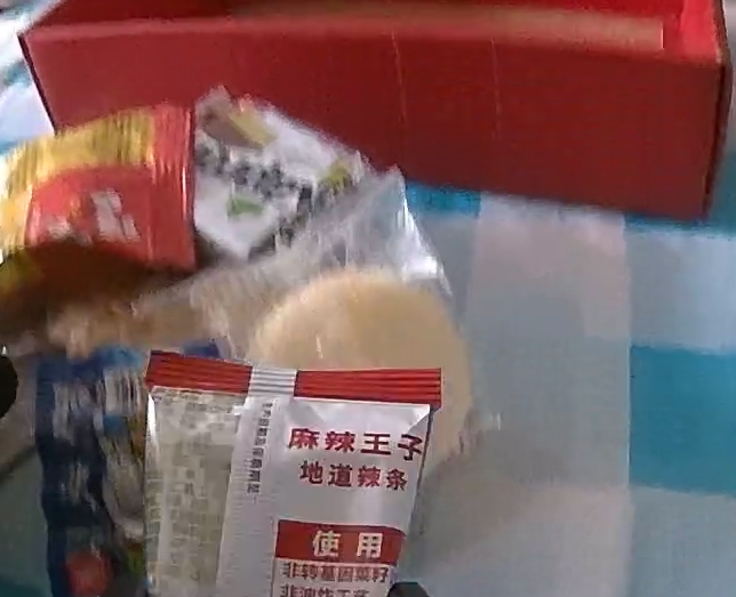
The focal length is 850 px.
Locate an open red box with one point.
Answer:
(424, 67)

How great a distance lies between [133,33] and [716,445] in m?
0.263

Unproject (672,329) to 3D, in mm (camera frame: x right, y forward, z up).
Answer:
(103, 276, -8)

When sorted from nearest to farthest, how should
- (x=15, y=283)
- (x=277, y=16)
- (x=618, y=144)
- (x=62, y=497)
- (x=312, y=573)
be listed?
(x=312, y=573) < (x=62, y=497) < (x=15, y=283) < (x=618, y=144) < (x=277, y=16)

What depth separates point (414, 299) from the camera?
0.759 ft

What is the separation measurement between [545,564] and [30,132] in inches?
13.14

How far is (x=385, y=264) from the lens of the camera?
23.8 cm

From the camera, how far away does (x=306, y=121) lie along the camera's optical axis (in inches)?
13.15

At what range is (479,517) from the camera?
23.6 cm

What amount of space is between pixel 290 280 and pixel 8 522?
12.2cm

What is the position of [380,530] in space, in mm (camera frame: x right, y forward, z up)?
(2, 143, -40)

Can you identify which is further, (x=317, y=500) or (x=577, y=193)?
(x=577, y=193)

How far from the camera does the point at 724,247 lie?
0.985 ft

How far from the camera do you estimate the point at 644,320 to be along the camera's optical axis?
0.920 feet

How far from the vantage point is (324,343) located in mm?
217

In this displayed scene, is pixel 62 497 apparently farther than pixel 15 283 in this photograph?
No

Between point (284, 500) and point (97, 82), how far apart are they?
0.263 meters

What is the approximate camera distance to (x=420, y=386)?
0.516ft
